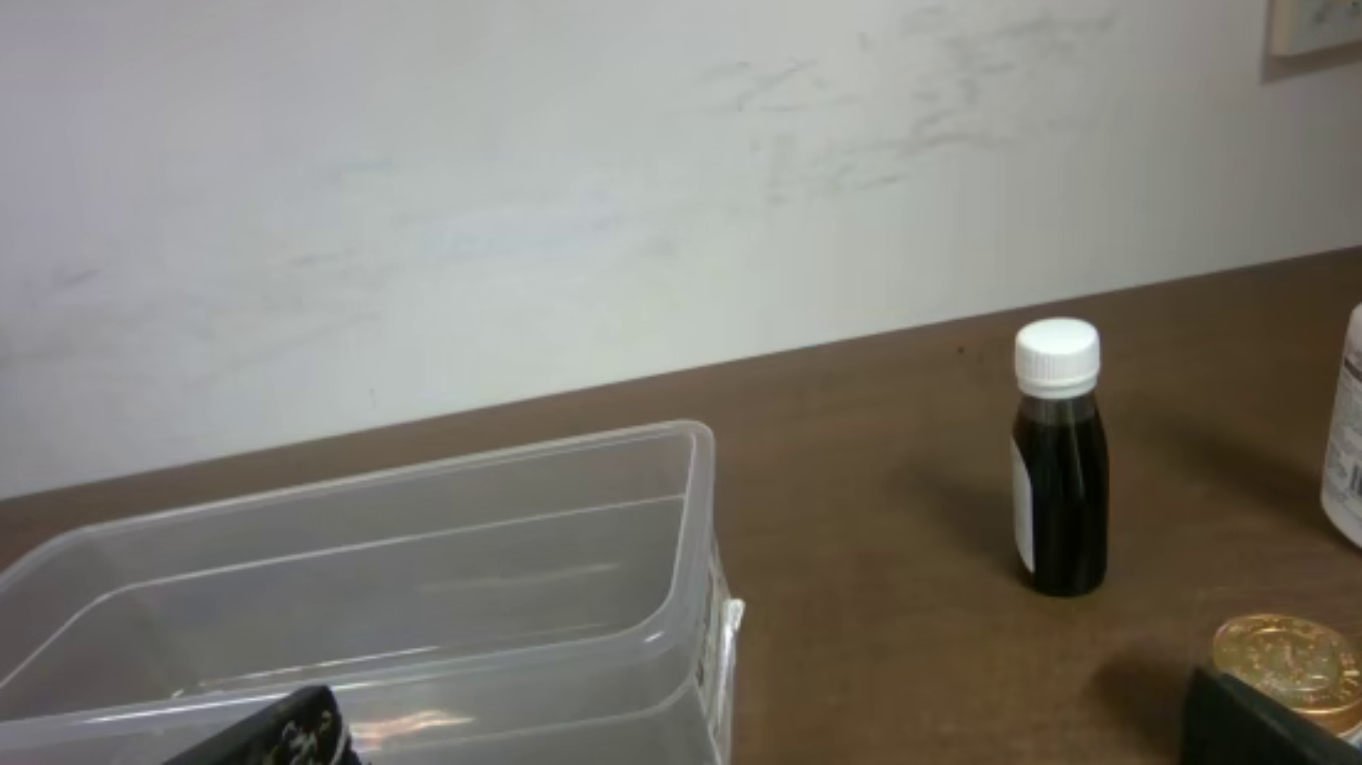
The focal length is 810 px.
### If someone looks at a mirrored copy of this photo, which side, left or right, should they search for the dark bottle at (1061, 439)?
left

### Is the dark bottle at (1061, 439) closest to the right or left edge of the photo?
right

